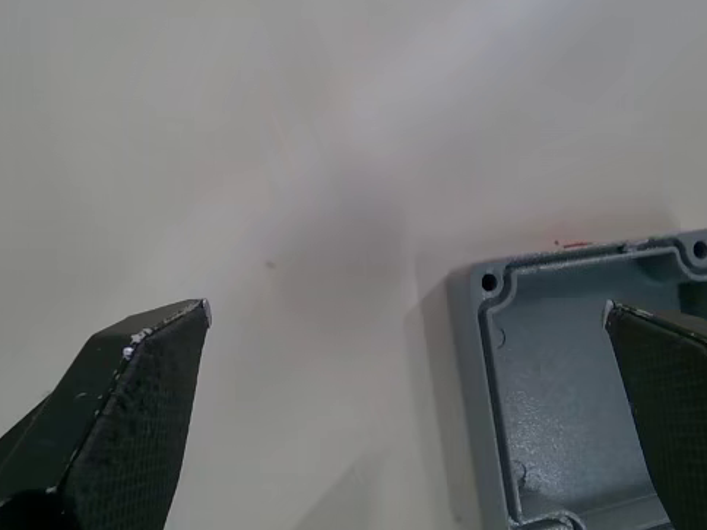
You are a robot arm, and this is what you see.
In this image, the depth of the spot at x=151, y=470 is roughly 7.3cm.
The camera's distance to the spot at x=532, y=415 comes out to 14.6cm.
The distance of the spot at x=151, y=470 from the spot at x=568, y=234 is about 12.1cm.
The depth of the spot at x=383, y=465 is 13.9cm.
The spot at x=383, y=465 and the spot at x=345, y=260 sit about 5.1cm from each other.
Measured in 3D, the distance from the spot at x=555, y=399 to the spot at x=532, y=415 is 0.7cm.
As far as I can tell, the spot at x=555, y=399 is 14.6cm from the camera.
